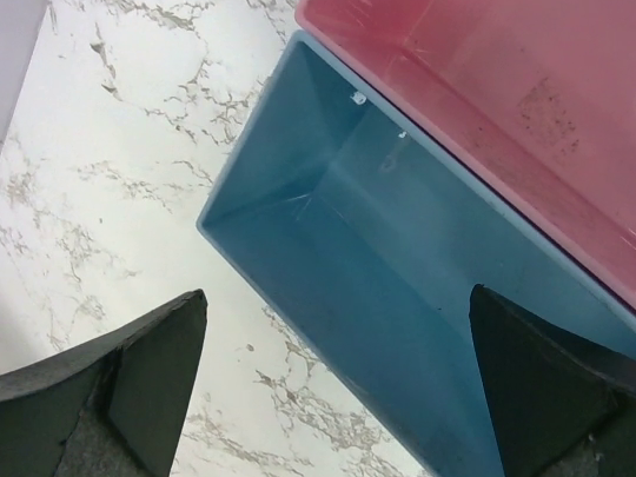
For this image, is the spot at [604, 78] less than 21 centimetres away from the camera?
yes
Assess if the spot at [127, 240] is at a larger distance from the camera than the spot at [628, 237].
yes
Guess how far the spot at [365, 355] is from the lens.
roughly 15.5 centimetres
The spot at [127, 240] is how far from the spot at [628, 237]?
roughly 26.4 centimetres
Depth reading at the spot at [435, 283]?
roughly 18.9 centimetres
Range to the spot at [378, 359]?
roughly 15.6 centimetres
